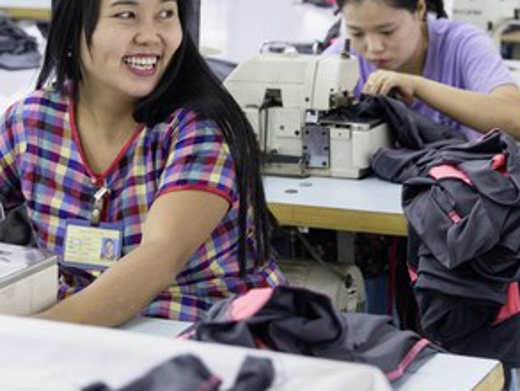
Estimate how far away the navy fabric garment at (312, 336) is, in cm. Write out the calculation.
Edges: (215, 306), (434, 354)
Real size ≈ 25.2 cm
Size in the image = sqrt((434 - 215)^2 + (354 - 306)^2) = 224 px
Focal length ≈ 1570 px
Distance = focal length * real size / size in the image = 1570 * 25.2 / 224 = 176.6 cm
